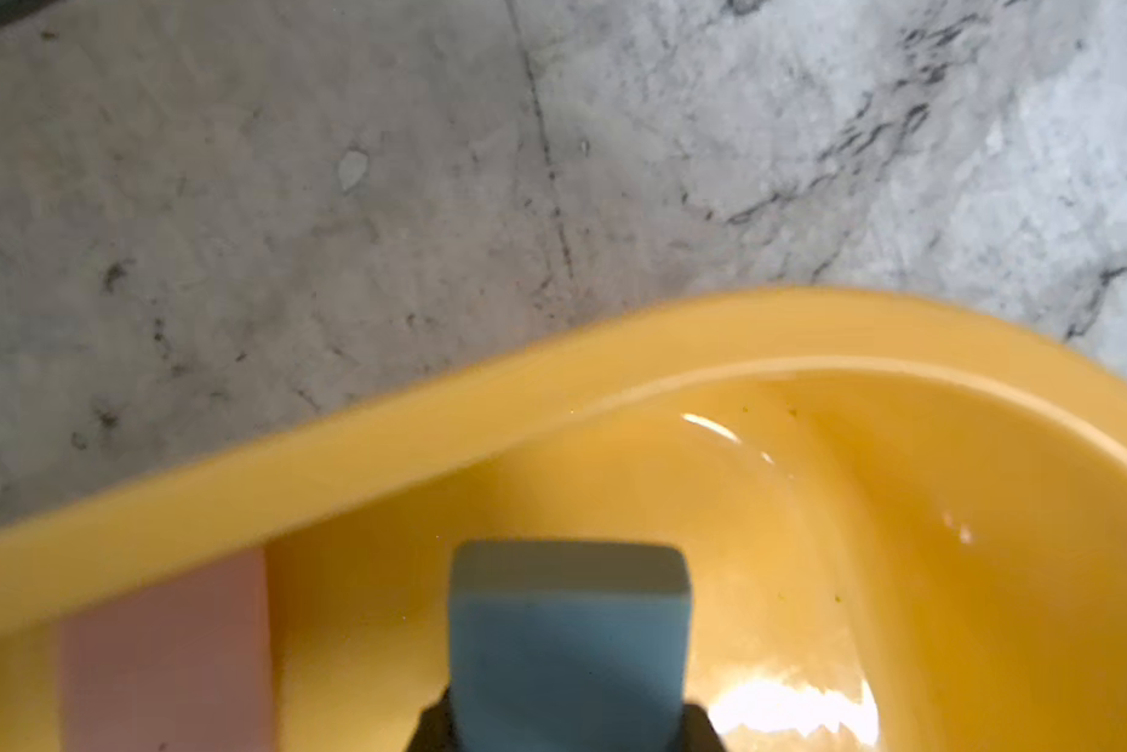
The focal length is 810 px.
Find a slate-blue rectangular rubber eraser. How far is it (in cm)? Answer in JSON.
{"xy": [568, 613], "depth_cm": 7.9}
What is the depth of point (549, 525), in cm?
11.8
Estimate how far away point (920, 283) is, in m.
0.122
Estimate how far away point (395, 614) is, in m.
0.115
